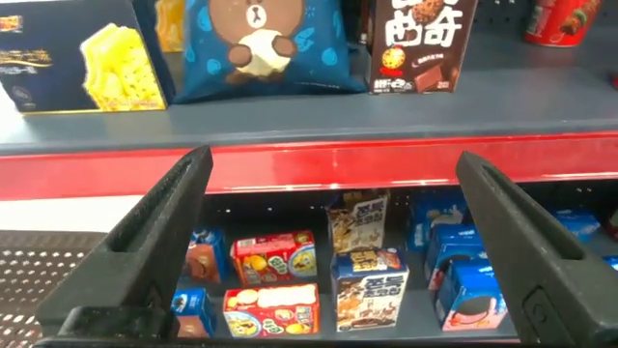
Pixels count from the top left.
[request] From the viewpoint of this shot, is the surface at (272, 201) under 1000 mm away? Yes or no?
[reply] Yes.
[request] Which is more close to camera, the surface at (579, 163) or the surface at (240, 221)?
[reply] The surface at (579, 163).
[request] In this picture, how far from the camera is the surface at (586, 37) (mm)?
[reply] Approximately 474 mm.
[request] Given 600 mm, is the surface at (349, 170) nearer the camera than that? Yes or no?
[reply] Yes.
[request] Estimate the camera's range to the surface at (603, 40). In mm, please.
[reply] Approximately 467 mm.
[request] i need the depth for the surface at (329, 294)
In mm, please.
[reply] Approximately 603 mm.
